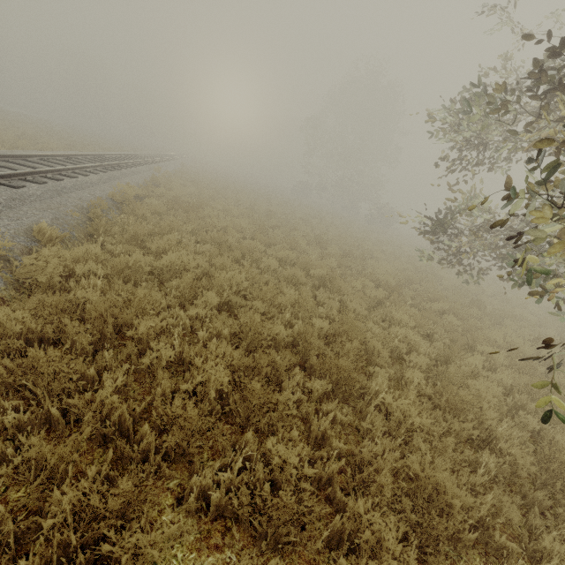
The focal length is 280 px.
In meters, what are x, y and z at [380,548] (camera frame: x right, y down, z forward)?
(0.90, 2.44, 2.59)

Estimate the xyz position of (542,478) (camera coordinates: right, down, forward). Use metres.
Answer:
(3.39, 2.56, 3.68)

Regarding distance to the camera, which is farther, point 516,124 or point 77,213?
point 516,124

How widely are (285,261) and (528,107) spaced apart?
26.6 ft

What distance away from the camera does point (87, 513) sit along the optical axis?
207 cm

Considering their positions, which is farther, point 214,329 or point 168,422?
point 214,329

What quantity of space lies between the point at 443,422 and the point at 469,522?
1.41 metres

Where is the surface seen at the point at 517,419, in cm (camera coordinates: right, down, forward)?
(407, 237, 488)

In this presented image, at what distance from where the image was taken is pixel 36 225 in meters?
5.91

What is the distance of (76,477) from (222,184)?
88.1 feet

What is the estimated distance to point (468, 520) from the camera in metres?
2.82

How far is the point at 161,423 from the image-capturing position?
9.11 feet

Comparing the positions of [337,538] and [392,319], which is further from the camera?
[392,319]

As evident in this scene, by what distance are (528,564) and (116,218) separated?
36.0 ft

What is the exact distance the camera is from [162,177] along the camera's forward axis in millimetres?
17234

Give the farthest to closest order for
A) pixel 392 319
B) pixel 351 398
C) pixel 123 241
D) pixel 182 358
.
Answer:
pixel 392 319 → pixel 123 241 → pixel 351 398 → pixel 182 358

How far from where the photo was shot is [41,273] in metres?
4.59

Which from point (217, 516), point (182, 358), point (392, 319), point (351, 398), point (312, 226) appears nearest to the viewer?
point (217, 516)

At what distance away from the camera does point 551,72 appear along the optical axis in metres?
4.59

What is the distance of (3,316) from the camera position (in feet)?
11.0

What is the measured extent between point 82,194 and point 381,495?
10801 mm
